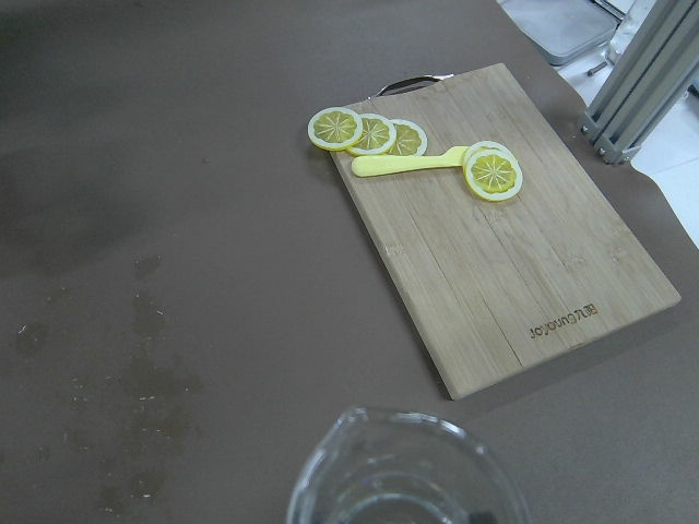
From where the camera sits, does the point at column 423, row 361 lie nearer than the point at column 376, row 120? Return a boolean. true
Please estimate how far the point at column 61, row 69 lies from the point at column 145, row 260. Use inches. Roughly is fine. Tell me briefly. approx 11 inches
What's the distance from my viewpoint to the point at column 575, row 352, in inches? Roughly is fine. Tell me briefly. 18 inches.
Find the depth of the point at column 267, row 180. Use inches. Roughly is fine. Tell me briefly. Close to 21 inches.
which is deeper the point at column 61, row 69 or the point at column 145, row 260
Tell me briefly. Farther: the point at column 61, row 69
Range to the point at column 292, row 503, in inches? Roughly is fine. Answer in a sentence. The depth is 15 inches.
